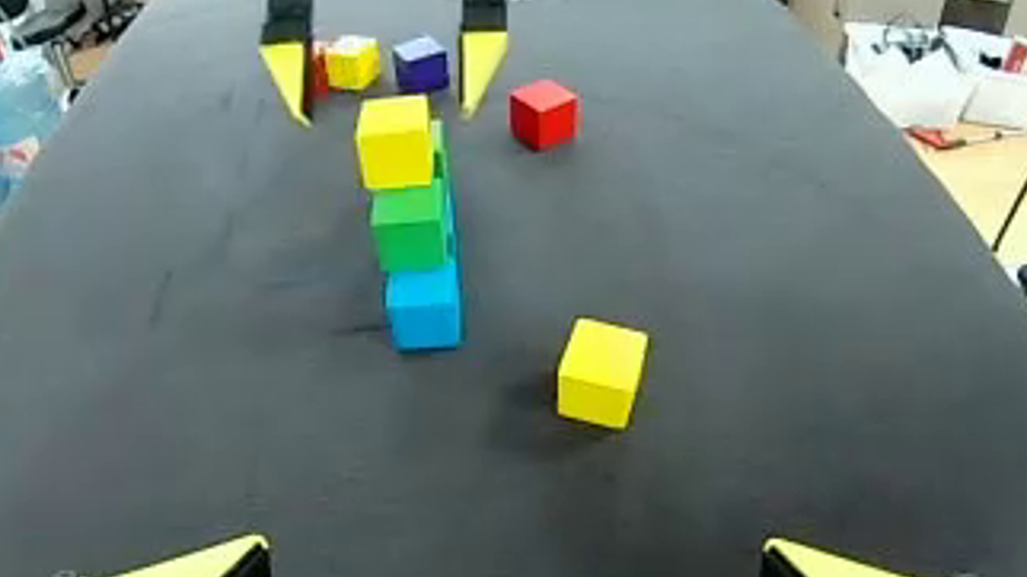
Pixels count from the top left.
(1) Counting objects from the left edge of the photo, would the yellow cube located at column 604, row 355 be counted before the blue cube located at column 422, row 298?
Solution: No.
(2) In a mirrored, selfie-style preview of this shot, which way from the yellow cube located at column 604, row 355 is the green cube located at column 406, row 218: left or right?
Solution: Right.
